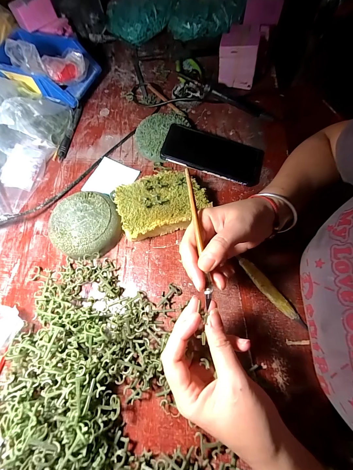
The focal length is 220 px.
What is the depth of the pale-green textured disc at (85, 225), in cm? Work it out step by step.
Opposite edges: (48, 226), (121, 226)
Actual size across the line of sight ≈ 11.2 cm
Size in pixels = 121 - 48 = 73 px
Depth = focal length × actual size / size in pixels = 220 × 11.2 / 73 = 33.8 cm
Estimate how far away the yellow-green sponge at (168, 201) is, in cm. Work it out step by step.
Opposite edges: (119, 215), (205, 188)
Actual size across the line of sight ≈ 13.9 cm
Size in pixels = √((205 - 119)² + (215 - 188)²) = 90 px
Depth = focal length × actual size / size in pixels = 220 × 13.9 / 90 = 34.0 cm
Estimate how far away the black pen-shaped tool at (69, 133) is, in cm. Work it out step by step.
Opposite edges: (79, 105), (59, 160)
Actual size across the line of sight ≈ 11.8 cm
Size in pixels = √((79 - 59)² + (160 - 105)²) = 59 px
Depth = focal length × actual size / size in pixels = 220 × 11.8 / 59 = 44.0 cm
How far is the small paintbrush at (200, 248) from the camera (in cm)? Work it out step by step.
Opposite edges: (188, 168), (208, 308)
Actual size across the line of sight ≈ 14.9 cm
Size in pixels = √((208 - 188)² + (308 - 168)²) = 141 px
Depth = focal length × actual size / size in pixels = 220 × 14.9 / 141 = 23.2 cm
